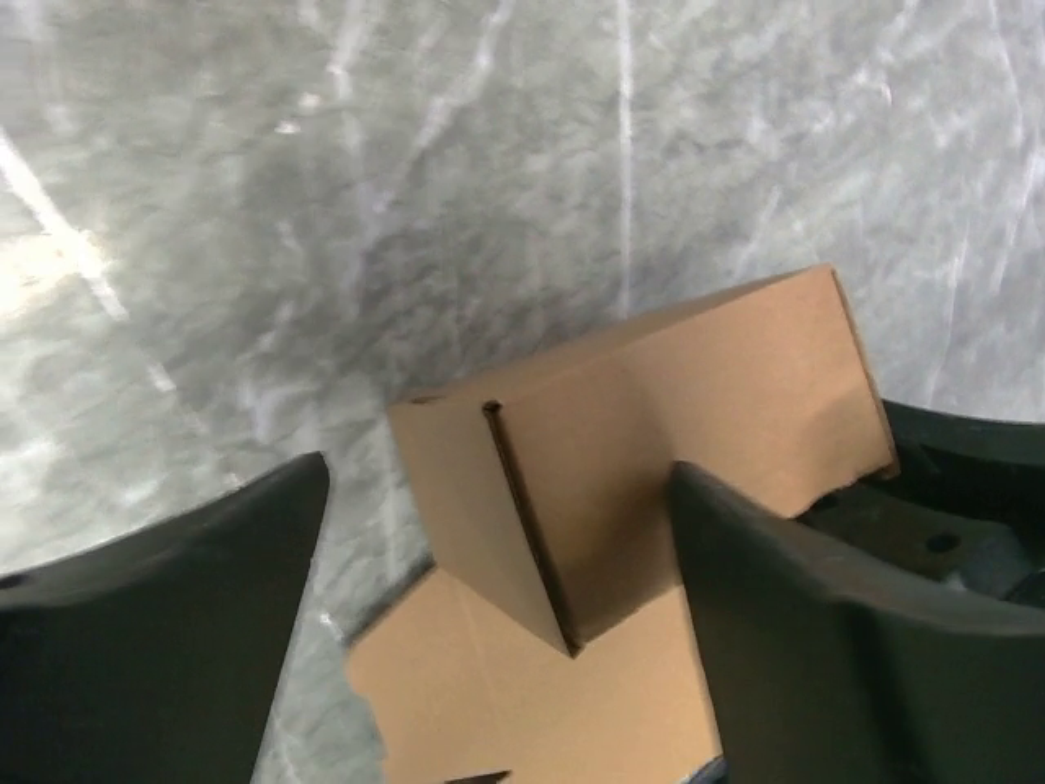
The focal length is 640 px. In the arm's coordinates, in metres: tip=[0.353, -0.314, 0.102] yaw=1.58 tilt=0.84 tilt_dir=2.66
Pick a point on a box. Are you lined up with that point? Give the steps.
Box: at (539, 461)
Going straight down, the gripper lands at: (495, 472)
Error right in the picture ≈ 0.005 m
Error up in the picture ≈ 0.005 m
Picture right, in the arm's axes = (cos(yaw), sin(yaw)) = (cos(1.58), sin(1.58)) = (-0.009, 1.000)
Picture up, in the arm's axes = (-sin(yaw), cos(yaw)) = (-1.000, -0.009)
Move = error right * picture right + error up * picture up = 0.005 * (-0.009, 1.000) + 0.005 * (-1.000, -0.009) = (-0.005, 0.005) m
New position = tip + move = (0.353, -0.314) + (-0.005, 0.005) = (0.348, -0.309) m
Distance to move = sqrt((-0.005)^2 + 0.005^2) = 0.007 m
Lined up (within 0.02 m)? 0.007 < 0.02, so yes
